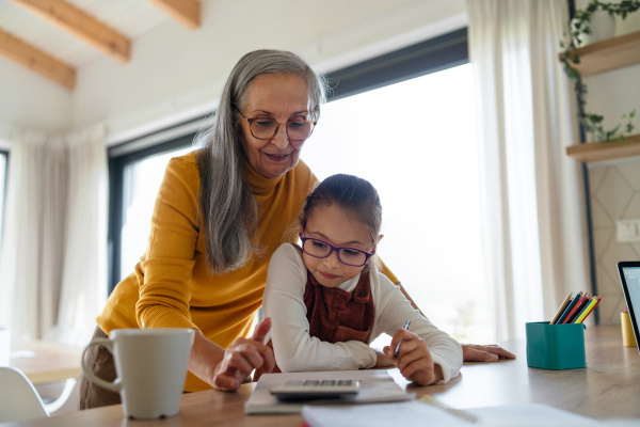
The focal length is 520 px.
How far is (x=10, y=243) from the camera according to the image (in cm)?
464

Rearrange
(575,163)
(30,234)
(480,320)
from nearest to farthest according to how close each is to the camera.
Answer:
(575,163), (480,320), (30,234)

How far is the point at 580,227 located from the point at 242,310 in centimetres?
146

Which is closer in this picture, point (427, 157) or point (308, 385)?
point (308, 385)

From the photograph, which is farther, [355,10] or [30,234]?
[30,234]

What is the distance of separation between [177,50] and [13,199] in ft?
6.94

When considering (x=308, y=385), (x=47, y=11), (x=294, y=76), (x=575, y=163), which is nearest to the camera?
(x=308, y=385)

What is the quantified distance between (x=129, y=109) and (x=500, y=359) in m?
4.16

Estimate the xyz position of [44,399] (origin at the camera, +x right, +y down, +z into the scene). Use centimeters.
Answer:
(-146, 98, 274)

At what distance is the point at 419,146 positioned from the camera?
294 centimetres

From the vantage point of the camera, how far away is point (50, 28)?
4.55 meters

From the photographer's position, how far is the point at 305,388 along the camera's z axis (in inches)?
23.5

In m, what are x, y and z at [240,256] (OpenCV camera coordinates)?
(-0.18, 0.10, 1.15)

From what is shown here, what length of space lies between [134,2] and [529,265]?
356 cm

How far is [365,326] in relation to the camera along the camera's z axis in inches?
41.9

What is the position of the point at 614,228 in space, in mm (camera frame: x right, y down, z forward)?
(1175, 62, 2066)

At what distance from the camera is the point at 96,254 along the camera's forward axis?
14.9 ft

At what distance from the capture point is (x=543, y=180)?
2180 millimetres

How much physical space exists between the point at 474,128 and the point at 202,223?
2.00m

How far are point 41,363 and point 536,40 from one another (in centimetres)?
245

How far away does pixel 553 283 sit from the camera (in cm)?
210

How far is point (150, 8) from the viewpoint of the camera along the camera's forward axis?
13.5 ft

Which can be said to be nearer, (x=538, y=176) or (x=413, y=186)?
(x=538, y=176)
